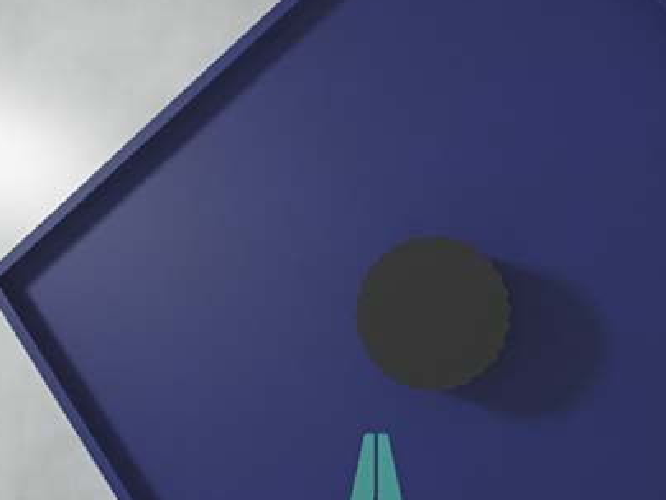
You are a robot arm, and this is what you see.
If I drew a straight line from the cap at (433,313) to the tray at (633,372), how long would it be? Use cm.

8.3 centimetres

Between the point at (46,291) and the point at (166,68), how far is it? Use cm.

12.5 centimetres

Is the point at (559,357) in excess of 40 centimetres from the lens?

no

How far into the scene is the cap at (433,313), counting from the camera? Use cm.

22.3 centimetres

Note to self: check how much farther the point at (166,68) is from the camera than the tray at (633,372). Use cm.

8.3 centimetres

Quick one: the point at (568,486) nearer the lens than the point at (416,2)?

yes

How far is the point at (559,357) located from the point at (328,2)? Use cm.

18.7 centimetres

